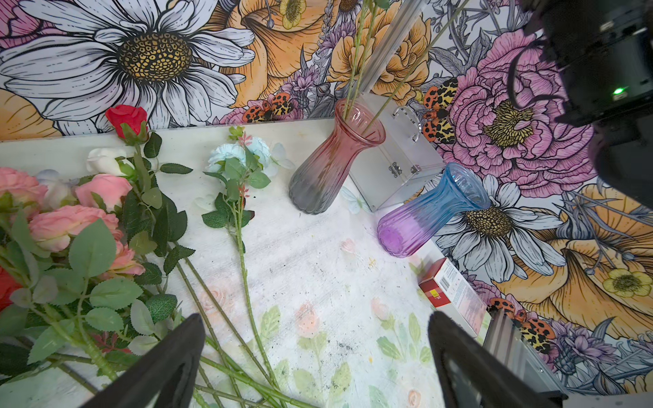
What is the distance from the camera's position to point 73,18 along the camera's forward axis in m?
0.286

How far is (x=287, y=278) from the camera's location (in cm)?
40.4

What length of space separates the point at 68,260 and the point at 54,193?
9.5 cm

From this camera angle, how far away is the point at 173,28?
13.99 inches

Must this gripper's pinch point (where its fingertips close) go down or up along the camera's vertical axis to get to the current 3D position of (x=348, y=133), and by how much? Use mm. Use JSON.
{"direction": "up", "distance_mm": 143}

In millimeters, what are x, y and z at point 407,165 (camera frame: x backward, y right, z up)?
(-516, 199, 69)

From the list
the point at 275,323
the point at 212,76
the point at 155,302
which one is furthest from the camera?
the point at 212,76

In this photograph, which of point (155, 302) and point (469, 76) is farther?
point (469, 76)

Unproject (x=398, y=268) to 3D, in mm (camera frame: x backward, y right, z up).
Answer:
(-539, 186, -157)

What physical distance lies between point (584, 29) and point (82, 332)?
1.780ft

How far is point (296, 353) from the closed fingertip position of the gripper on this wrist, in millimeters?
305

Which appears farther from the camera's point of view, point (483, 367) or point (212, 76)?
point (212, 76)

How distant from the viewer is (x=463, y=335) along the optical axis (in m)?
0.080

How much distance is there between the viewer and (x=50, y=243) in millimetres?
224

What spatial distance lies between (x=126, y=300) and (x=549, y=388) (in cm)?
89.8

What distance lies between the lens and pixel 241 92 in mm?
523

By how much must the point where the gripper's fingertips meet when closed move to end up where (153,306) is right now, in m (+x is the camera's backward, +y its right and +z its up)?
(-0.174, -0.195, -0.069)

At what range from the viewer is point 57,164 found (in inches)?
13.19

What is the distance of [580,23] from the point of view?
0.704 ft

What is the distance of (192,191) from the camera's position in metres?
0.412

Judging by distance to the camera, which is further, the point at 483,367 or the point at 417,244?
the point at 417,244

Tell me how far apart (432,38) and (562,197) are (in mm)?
475

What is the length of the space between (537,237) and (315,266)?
54.8 cm

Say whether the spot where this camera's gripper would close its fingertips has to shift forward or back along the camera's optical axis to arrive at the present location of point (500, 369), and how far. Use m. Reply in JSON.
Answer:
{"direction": "back", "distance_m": 0.029}

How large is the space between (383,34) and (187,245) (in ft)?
2.310

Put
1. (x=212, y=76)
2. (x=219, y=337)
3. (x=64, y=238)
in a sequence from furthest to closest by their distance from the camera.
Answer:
(x=212, y=76) > (x=219, y=337) > (x=64, y=238)

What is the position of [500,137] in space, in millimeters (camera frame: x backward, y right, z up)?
(-559, 442, 138)
